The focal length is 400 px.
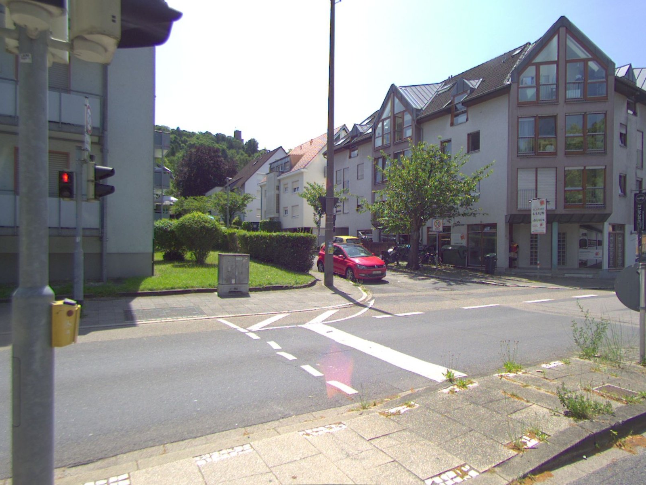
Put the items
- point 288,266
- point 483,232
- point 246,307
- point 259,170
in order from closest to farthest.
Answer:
point 246,307 < point 288,266 < point 483,232 < point 259,170

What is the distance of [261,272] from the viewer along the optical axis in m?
14.3

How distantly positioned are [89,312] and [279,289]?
5.32 meters

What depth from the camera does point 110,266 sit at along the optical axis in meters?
12.8

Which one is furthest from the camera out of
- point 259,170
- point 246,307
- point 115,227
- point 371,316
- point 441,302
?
point 259,170

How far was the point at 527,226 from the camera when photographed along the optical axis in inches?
926

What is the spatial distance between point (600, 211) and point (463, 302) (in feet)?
48.8

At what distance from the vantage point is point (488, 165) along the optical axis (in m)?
23.8

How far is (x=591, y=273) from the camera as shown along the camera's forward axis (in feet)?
69.8

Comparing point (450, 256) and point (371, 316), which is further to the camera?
point (450, 256)

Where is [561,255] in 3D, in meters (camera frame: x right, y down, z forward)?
(14.12, 0.75, 23.14)

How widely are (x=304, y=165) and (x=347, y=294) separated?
34.3 metres

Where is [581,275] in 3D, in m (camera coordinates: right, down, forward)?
(13.89, 1.70, 20.96)

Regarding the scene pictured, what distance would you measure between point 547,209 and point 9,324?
23.0 m

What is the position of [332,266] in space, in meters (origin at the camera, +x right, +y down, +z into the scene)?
(0.45, 1.04, 17.63)

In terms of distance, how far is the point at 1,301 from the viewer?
931cm

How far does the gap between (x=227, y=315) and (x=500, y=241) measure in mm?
18899

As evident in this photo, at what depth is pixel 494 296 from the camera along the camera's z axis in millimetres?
12845

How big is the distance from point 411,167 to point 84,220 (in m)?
14.7

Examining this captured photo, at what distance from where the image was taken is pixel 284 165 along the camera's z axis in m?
50.8

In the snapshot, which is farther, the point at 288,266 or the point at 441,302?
the point at 288,266

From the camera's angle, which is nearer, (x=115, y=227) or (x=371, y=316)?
(x=371, y=316)

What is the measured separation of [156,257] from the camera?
1884cm
